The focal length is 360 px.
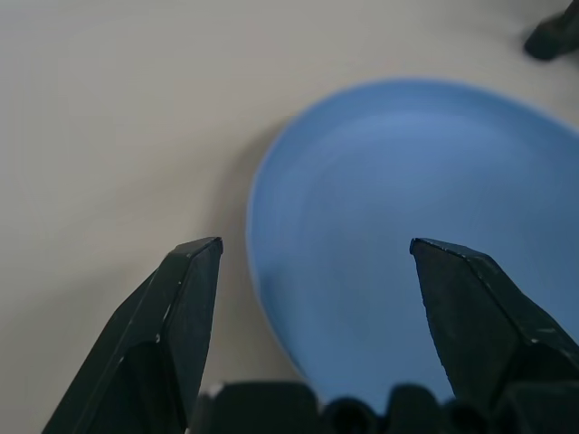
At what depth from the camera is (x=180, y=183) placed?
170 mm

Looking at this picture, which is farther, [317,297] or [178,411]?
[317,297]

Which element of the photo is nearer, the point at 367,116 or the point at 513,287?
the point at 513,287

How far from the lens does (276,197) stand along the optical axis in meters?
0.161

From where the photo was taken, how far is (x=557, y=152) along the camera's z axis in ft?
0.614

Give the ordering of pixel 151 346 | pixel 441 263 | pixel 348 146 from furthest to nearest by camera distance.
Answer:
1. pixel 348 146
2. pixel 441 263
3. pixel 151 346

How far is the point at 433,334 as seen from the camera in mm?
92

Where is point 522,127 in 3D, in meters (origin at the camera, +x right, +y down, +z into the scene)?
(0.129, -0.051, 0.194)

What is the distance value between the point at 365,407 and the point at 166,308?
0.040m

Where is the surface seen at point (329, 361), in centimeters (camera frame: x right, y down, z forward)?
(1.5, 5.0, 12.6)

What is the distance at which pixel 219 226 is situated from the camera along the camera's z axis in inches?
6.29

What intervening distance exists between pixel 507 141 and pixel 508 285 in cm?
15.9

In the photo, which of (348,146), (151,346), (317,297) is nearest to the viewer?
(151,346)

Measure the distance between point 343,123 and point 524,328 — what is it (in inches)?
5.63

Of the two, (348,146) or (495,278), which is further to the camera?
(348,146)

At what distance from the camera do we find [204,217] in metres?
0.161

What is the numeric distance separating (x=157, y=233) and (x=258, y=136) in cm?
7.3

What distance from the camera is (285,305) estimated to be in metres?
0.137

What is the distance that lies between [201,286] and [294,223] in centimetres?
8.1

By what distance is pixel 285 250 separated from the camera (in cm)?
15.1

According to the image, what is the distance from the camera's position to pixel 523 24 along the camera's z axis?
0.272 meters

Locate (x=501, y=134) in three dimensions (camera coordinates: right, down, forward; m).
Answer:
(0.120, -0.049, 0.198)
